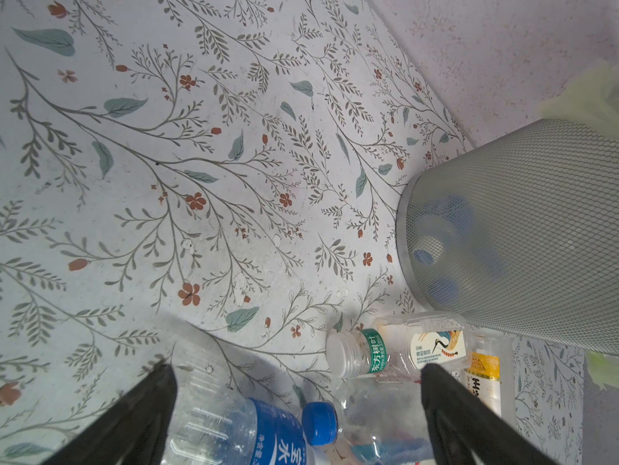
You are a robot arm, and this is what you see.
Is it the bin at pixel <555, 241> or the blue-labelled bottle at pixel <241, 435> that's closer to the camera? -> The blue-labelled bottle sits closer.
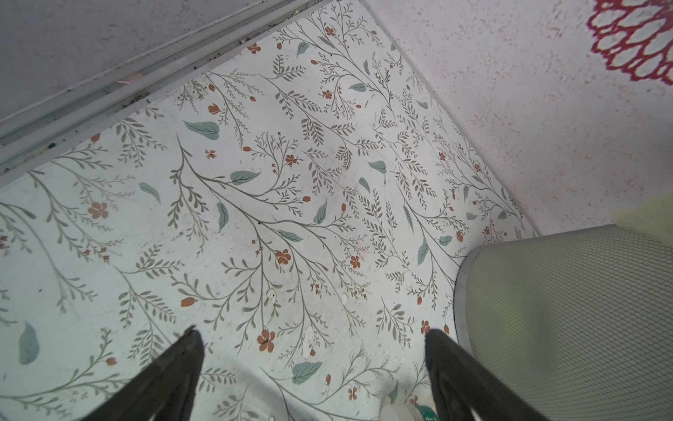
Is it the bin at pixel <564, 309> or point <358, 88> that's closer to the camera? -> The bin at pixel <564, 309> sits closer.
